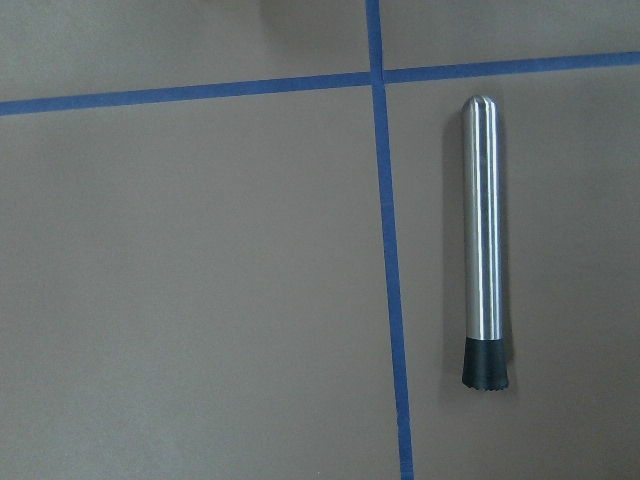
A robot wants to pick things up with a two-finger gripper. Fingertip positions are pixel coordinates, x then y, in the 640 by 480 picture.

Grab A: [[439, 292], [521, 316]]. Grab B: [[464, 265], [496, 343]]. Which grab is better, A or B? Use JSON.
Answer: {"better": "A", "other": "too_narrow"}

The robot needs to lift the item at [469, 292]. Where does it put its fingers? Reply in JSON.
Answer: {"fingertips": [[447, 243], [509, 241]]}

